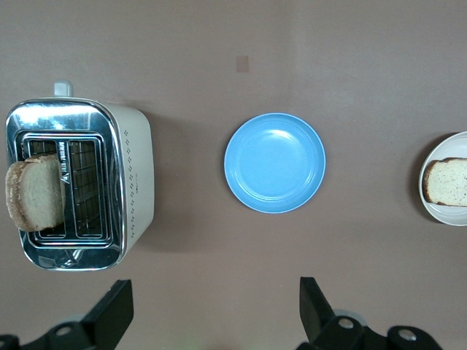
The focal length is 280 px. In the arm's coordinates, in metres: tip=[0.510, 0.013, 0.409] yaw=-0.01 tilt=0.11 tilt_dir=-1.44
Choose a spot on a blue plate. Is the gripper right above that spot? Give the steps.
Blue plate: pixel (274, 162)
Spot straight below the gripper: (227, 170)
Gap right in the image ≈ 0.095 m
Gap up in the image ≈ 0.011 m
Image right, in the arm's axes = (cos(yaw), sin(yaw)) = (cos(-0.01), sin(-0.01)) = (1.000, -0.010)
Image up, in the arm's axes = (-sin(yaw), cos(yaw)) = (0.010, 1.000)
Move = gap right × image right + gap up × image up = 0.095 × (1.000, -0.010) + 0.011 × (0.010, 1.000) = (0.095, 0.010) m
New position = tip + move = (0.510, 0.013) + (0.095, 0.010) = (0.605, 0.023) m
Length of the move = √(0.095² + 0.010²) = 0.096 m
Lined up (within 0.02 m)? 0.096 ≥ 0.02, so no
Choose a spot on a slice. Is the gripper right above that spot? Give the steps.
Slice: pixel (33, 189)
Spot straight below the gripper: (227, 170)
Gap right in the image ≈ -0.249 m
Gap up in the image ≈ 0.012 m, after correcting for the viewing angle (in raw pixels, the point is below the landing spot)
Image right, in the arm's axes = (cos(yaw), sin(yaw)) = (cos(-0.01), sin(-0.01)) = (1.000, -0.010)
Image up, in the arm's axes = (-sin(yaw), cos(yaw)) = (0.010, 1.000)
Move = gap right × image right + gap up × image up = -0.249 × (1.000, -0.010) + 0.012 × (0.010, 1.000) = (-0.249, 0.014) m
New position = tip + move = (0.510, 0.013) + (-0.249, 0.014) = (0.261, 0.027) m
Length of the move = √((-0.249)² + 0.014²) = 0.249 m
Lined up (within 0.02 m)? 0.249 ≥ 0.02, so no
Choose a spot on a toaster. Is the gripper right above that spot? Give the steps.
Toaster: pixel (101, 144)
Spot straight below the gripper: (227, 170)
Gap right in the image ≈ -0.168 m
Gap up in the image ≈ 0.066 m
Image right, in the arm's axes = (cos(yaw), sin(yaw)) = (cos(-0.01), sin(-0.01)) = (1.000, -0.010)
Image up, in the arm's axes = (-sin(yaw), cos(yaw)) = (0.010, 1.000)
Move = gap right × image right + gap up × image up = -0.168 × (1.000, -0.010) + 0.066 × (0.010, 1.000) = (-0.167, 0.068) m
New position = tip + move = (0.510, 0.013) + (-0.167, 0.068) = (0.343, 0.081) m
Length of the move = √((-0.167)² + 0.068²) = 0.180 m
Lined up (within 0.02 m)? 0.180 ≥ 0.02, so no
